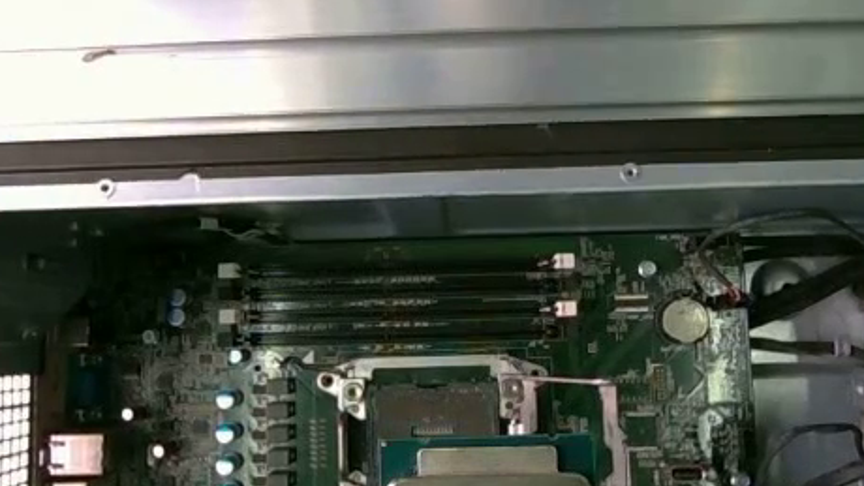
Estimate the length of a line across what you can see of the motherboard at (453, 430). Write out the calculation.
True size ≈ 30.2 cm
Edges: (51, 439), (751, 425)
Apparent size = √((751 - 51)² + (439 - 425)²) = 700 px
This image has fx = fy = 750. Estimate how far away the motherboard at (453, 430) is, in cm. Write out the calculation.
Distance = focal length · true size / apparent size = 750 · 30.2 / 700 = 32.4 cm
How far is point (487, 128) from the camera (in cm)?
19.5
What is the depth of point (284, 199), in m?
0.195
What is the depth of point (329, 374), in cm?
33.5
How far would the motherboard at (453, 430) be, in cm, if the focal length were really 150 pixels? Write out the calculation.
Distance = focal length · true size / apparent size = 150 · 30.2 / 700 = 6.5 cm
